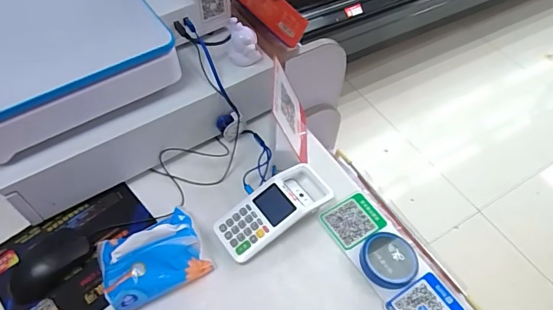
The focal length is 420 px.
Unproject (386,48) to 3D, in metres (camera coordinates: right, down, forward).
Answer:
(0.477, -0.459, 1.818)

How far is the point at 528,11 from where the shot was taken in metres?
1.876

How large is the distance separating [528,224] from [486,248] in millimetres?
390

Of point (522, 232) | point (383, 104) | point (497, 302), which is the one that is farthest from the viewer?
point (383, 104)

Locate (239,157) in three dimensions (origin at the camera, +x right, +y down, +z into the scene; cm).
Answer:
(-6.0, 0.4, 67.7)

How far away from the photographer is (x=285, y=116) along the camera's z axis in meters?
0.611

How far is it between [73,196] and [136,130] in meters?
0.129

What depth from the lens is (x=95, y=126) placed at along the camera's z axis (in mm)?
557

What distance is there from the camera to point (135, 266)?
515 millimetres

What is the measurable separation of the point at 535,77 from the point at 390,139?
44.39 inches

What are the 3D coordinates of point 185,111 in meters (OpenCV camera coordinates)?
(-0.131, -0.062, 0.600)

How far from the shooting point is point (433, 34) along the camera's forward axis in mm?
1860

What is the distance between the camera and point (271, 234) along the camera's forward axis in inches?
22.79

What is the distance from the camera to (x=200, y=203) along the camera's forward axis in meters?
0.638

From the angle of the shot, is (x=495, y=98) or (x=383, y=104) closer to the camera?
(x=383, y=104)

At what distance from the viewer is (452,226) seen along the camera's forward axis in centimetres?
143.9

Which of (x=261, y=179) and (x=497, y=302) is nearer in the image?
(x=261, y=179)

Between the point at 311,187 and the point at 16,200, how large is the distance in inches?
16.02

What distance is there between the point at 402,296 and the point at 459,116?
6.194 feet

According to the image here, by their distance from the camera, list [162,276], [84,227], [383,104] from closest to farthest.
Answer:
[162,276]
[84,227]
[383,104]

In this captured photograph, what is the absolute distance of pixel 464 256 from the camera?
1.343 meters

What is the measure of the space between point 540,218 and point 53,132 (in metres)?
1.678

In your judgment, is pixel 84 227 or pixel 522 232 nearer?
pixel 84 227
